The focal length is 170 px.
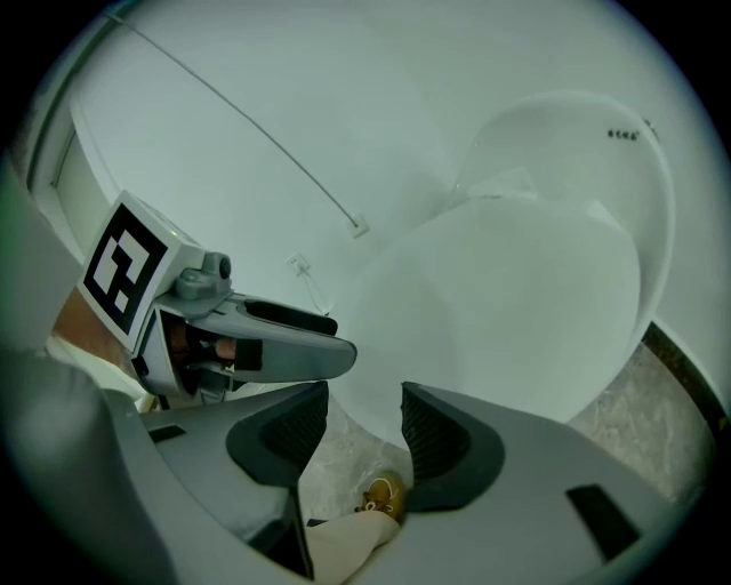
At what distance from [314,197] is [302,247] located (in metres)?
0.241

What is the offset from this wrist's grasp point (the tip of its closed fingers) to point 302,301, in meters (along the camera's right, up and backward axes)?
(-0.348, 0.003, -0.821)

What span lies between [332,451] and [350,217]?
986mm

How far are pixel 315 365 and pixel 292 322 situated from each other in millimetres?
70

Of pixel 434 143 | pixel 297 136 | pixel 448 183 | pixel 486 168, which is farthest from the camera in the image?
pixel 448 183

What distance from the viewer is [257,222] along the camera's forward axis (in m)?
0.676

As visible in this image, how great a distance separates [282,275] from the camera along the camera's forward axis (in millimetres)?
831

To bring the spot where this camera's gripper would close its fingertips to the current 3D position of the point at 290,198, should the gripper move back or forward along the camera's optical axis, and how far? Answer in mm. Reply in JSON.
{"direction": "forward", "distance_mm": 560}

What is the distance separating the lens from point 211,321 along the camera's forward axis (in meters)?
0.079

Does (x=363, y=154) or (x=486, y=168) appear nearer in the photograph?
(x=486, y=168)

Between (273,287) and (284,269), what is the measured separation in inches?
4.89

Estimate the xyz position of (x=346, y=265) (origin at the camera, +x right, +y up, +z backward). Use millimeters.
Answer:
(-100, 138, -889)

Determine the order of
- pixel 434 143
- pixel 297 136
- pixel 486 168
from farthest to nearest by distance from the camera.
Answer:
pixel 434 143 → pixel 297 136 → pixel 486 168

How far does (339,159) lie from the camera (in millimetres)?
637

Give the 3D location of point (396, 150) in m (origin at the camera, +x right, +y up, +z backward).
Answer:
(0.145, 0.661, -0.664)

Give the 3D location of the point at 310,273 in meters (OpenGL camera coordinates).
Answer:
(-0.287, 0.095, -0.860)

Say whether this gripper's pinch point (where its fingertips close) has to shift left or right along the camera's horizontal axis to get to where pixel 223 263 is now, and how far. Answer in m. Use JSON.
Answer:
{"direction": "left", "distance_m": 0.112}

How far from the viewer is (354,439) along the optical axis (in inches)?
19.87

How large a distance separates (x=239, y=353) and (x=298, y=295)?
87.6 cm

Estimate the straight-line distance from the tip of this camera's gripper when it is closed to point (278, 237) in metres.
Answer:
0.807

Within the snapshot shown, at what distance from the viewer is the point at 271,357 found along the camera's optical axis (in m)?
0.090

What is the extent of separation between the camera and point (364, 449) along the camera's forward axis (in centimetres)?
46.9

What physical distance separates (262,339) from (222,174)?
888mm

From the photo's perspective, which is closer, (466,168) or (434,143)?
(466,168)

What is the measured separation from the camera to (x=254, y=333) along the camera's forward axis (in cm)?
8.6

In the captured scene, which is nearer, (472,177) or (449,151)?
(472,177)

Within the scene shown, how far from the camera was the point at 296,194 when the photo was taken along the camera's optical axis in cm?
66.6
